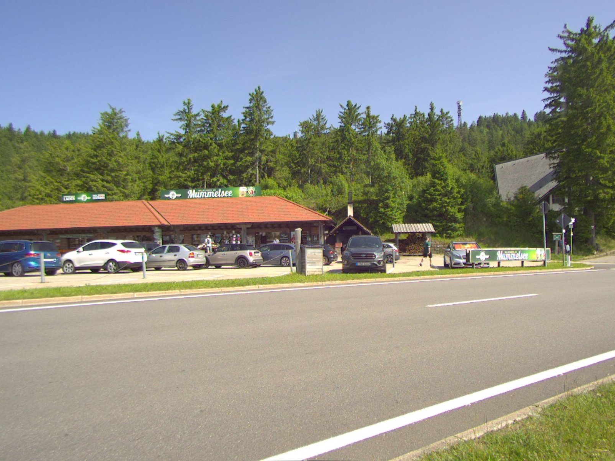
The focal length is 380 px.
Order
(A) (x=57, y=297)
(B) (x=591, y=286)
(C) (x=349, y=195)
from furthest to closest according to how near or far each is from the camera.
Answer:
(C) (x=349, y=195)
(B) (x=591, y=286)
(A) (x=57, y=297)

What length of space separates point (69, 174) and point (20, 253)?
4988 cm

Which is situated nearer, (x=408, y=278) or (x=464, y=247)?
(x=408, y=278)

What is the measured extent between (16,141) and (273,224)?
2225 inches

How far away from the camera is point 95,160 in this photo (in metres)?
59.3

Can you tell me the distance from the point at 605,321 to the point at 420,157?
234 ft

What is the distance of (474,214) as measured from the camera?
3883 centimetres

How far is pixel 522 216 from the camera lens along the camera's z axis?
37.7 meters

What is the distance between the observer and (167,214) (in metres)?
36.4

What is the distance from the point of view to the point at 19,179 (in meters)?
65.6

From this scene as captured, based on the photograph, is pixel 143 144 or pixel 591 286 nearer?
pixel 591 286

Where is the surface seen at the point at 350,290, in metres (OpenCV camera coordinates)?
(1.09, 1.45, 9.50)

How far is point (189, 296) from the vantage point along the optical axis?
8.55 meters

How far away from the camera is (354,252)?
50.2ft

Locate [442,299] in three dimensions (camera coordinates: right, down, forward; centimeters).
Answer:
(303, 148, 840)

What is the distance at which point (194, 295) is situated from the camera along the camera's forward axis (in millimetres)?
8446

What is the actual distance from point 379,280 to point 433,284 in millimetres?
1670

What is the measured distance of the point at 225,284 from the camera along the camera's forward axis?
9.74 metres

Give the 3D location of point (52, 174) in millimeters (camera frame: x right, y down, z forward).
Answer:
(-38776, -8195, 58629)

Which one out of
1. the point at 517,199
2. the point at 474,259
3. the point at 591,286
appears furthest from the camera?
the point at 517,199

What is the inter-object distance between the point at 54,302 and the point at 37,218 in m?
37.2

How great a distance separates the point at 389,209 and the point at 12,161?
2625 inches

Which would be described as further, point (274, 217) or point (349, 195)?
point (349, 195)
